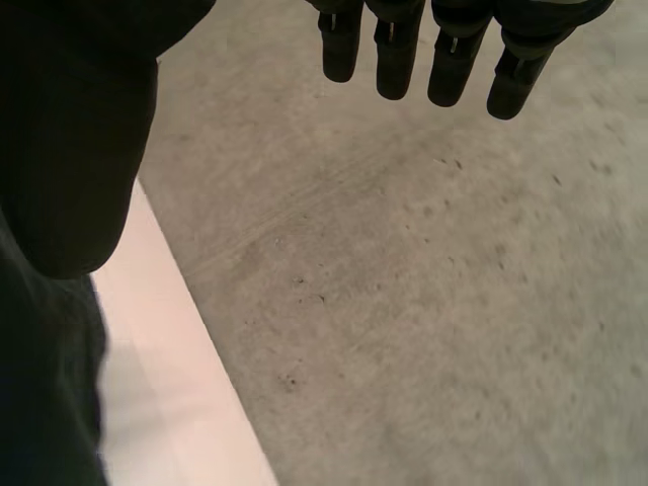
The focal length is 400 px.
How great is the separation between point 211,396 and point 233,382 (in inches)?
3.03

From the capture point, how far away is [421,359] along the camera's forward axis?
509 mm

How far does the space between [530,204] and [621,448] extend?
299 mm

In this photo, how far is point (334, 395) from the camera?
521mm

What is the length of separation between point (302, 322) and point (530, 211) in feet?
1.108

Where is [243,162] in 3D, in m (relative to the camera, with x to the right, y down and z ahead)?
(-0.120, -0.121, 0.623)

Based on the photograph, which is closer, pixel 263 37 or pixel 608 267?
pixel 608 267

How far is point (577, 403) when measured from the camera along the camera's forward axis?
46.3 cm

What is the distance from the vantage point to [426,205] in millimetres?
551

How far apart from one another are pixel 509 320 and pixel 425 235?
15.0 cm

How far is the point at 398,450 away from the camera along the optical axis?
0.492 metres

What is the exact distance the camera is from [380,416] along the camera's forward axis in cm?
50.5

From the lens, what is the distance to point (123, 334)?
1.266ft

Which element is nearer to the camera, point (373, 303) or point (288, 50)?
point (373, 303)

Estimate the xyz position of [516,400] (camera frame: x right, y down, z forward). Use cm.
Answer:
(23.7, 19.4, 47.7)

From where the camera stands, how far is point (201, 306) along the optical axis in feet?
1.920

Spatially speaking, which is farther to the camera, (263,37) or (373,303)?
(263,37)

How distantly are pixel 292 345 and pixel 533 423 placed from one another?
31.0cm

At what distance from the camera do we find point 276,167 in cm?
61.0

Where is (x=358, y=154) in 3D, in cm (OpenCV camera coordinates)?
(5.6, -12.5, 58.7)

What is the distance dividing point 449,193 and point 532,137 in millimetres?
137
